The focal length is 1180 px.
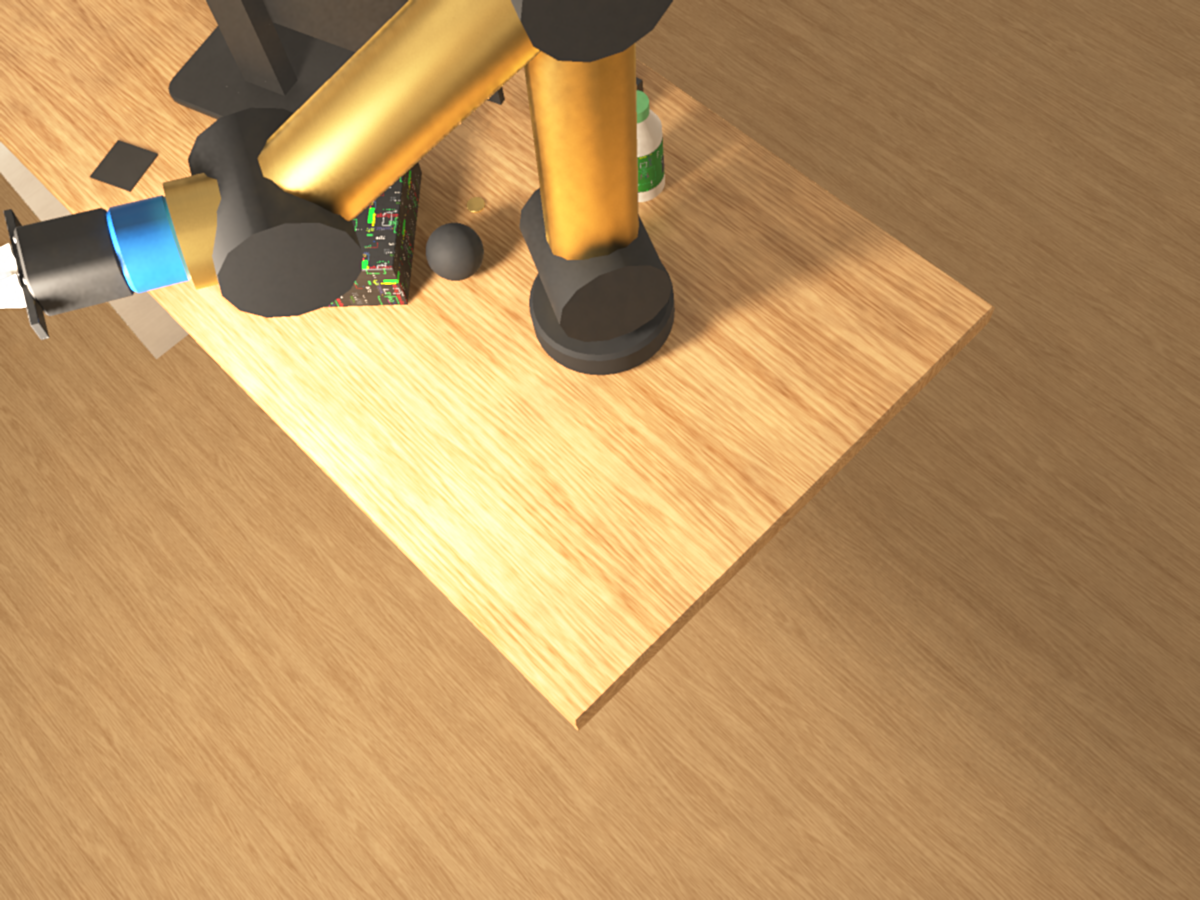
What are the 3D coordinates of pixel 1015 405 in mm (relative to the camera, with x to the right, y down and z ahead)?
(671, -72, 1904)

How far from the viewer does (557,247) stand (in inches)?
39.41

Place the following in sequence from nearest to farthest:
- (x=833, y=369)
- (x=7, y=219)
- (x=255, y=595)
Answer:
(x=7, y=219) → (x=833, y=369) → (x=255, y=595)

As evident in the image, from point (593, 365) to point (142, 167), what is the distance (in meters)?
0.57

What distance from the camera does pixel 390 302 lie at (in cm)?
116.6

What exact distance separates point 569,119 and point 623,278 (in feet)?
0.60

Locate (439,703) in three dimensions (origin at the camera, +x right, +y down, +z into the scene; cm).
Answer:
(-24.1, 38.1, 177.0)

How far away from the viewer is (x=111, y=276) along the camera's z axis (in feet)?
2.73

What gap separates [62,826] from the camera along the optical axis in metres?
1.74

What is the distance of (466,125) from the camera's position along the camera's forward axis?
4.155 feet

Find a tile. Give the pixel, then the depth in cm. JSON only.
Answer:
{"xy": [124, 165], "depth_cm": 128.0}

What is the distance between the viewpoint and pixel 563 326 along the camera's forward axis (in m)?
1.03

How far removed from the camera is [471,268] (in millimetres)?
1146

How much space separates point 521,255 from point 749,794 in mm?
889

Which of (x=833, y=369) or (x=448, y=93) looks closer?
(x=448, y=93)

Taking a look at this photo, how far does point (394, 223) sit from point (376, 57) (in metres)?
0.36

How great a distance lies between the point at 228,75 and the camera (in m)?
1.32

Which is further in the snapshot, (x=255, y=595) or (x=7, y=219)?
(x=255, y=595)
